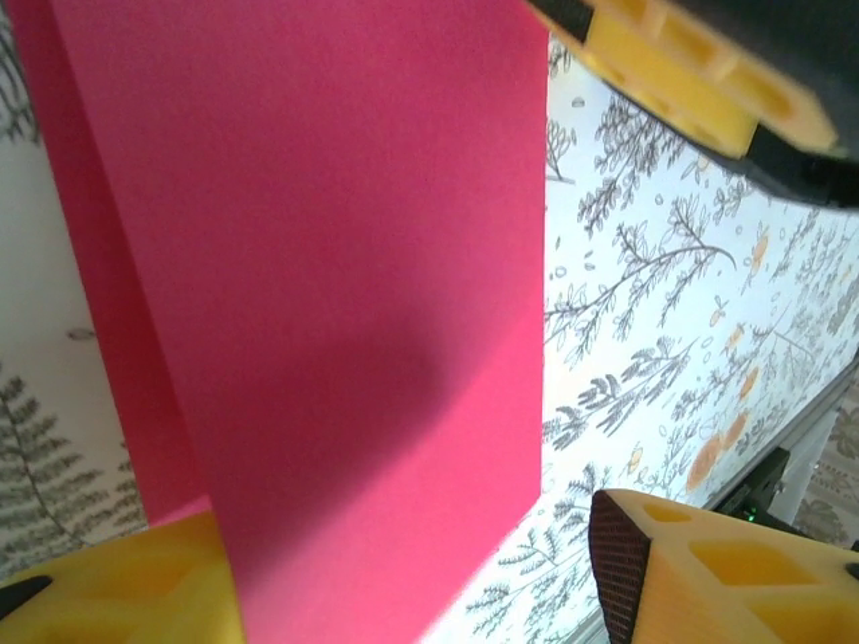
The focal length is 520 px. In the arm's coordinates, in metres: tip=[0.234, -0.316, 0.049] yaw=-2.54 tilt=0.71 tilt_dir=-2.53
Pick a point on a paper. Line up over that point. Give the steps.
Paper: at (337, 269)
Spot straight below the gripper: (374, 454)
Offset right in the picture: about -0.003 m
Offset up in the picture: about 0.041 m
Picture right, in the arm's axes = (cos(yaw), sin(yaw)) = (cos(-2.54), sin(-2.54)) = (-0.824, -0.566)
Picture up, in the arm's axes = (-sin(yaw), cos(yaw)) = (0.566, -0.824)
Move = offset right * picture right + offset up * picture up = -0.003 * (-0.824, -0.566) + 0.041 * (0.566, -0.824) = (0.026, -0.032) m
Goal = tip + move = (0.234, -0.316) + (0.026, -0.032) = (0.260, -0.348) m
Distance to move = sqrt(0.026^2 + (-0.032)^2) = 0.041 m
Lined up already (within 0.02 m)? 0.041 >= 0.02, so no
